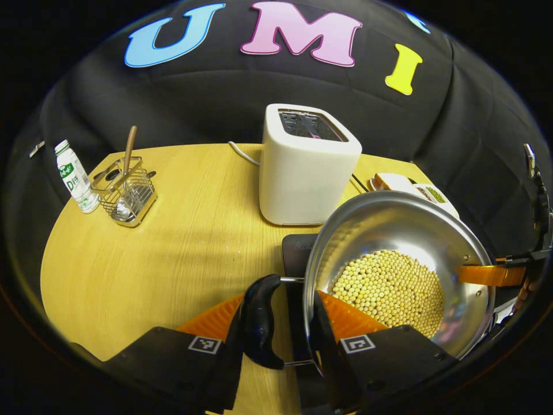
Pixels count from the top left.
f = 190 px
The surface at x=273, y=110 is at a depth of 10.9 inches.
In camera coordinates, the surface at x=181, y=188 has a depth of 13.9 inches.
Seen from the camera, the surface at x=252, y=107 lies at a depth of 20.3 inches.
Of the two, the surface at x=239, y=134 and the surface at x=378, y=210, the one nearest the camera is the surface at x=378, y=210.
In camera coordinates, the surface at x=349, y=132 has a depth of 9.0 inches.
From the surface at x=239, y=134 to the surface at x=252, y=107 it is 4.7 inches.
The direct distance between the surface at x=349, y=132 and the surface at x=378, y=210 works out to 5.1 inches.
